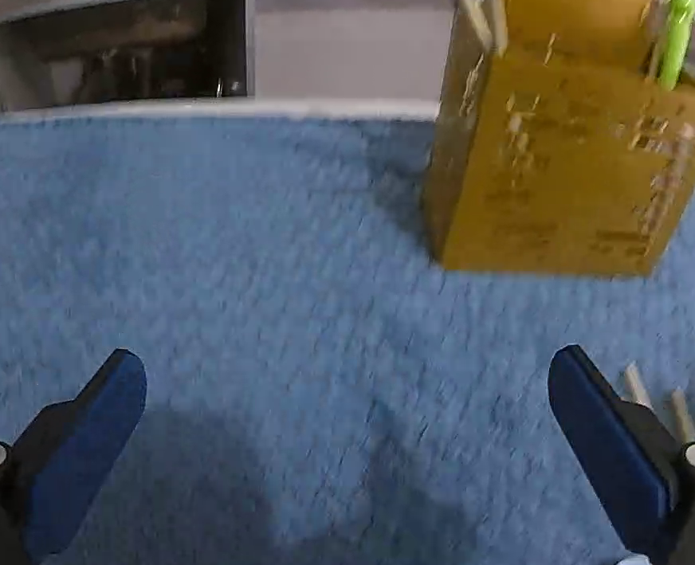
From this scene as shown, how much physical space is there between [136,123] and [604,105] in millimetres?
339

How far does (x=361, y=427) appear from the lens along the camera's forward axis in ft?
0.67

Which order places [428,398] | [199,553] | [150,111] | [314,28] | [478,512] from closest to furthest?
[199,553], [478,512], [428,398], [150,111], [314,28]

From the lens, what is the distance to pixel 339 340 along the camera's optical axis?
9.23 inches

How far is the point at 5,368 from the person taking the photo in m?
0.20

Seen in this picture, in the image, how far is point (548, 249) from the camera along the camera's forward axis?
0.867 feet

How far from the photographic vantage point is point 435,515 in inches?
6.95

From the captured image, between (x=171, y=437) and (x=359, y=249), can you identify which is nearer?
(x=171, y=437)

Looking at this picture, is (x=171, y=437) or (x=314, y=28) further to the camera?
(x=314, y=28)

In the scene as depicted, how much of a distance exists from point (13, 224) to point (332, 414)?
9.26 inches

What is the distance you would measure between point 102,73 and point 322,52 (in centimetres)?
74.7

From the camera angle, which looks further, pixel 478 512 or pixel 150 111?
pixel 150 111

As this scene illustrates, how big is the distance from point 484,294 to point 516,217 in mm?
45

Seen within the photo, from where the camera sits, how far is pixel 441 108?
0.28 metres

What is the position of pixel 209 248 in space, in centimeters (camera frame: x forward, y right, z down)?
(27.0, -7.8, -1.8)

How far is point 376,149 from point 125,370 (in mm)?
293

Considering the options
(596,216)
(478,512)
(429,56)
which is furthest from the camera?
(429,56)

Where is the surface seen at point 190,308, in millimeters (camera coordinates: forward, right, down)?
(239, -79, 14)

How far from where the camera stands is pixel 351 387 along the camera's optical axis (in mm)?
217

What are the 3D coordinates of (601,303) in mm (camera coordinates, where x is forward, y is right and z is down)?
(264, 149, 16)

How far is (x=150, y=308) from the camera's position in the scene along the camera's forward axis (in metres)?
0.24

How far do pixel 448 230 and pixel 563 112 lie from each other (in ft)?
0.29

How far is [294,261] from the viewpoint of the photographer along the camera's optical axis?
269 millimetres
